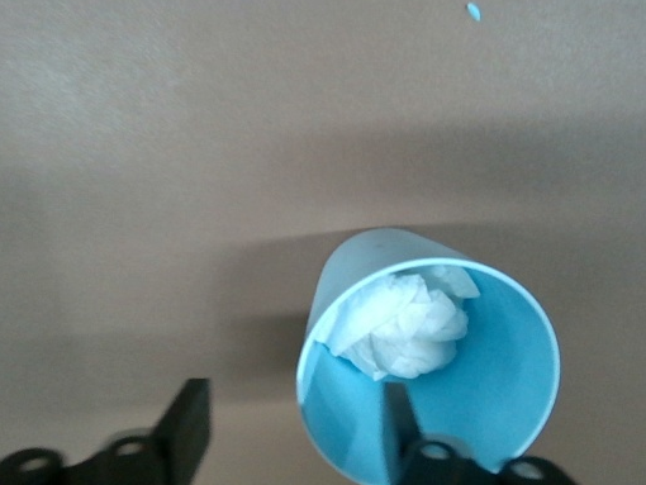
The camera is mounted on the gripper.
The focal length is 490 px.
The cup at (474, 360) appears at a camera distance of 18.1 cm.
The spot at (422, 359) is at a depth of 18.5 cm.
Judging by eye, the spot at (169, 181) is 20.6 cm from the camera.
